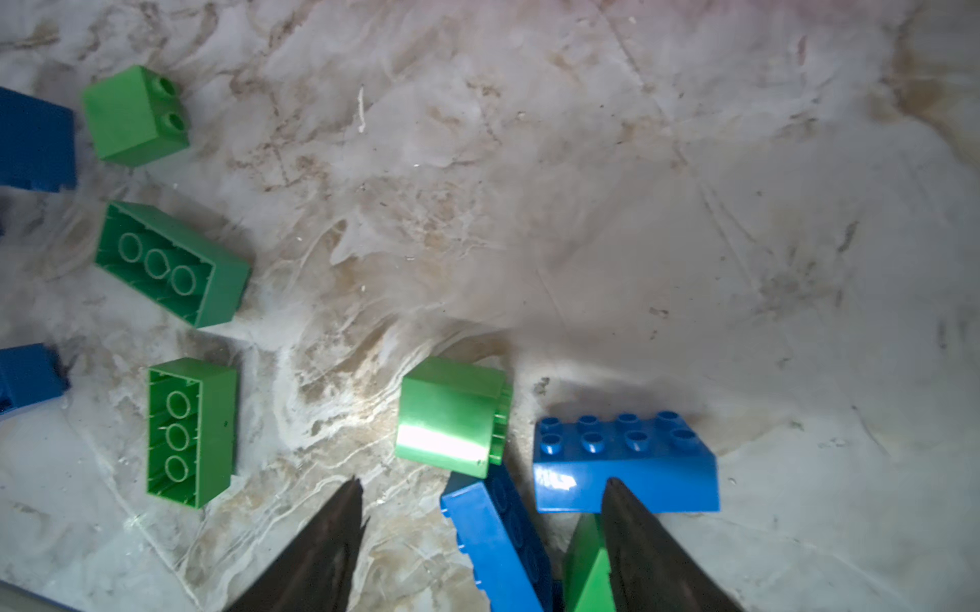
Where does the green square brick @ (450, 416) sit laterally compared with the fingertips? (in centimeters)
1.1 cm left.
Going 9.3 cm along the direction the fingers point: short of the green square brick @ (450, 416) still?
[A] No
[B] Yes
[A] No
Moving forward 6 cm along where it's aimed, does the hand stay short of the blue long brick @ (626, 460)?
[A] Yes
[B] No
[B] No
Looking at the image, how far left or right of the fingertips is the blue long brick @ (626, 460)?
[A] 5.3 cm left
[B] 5.3 cm right
[B] 5.3 cm right
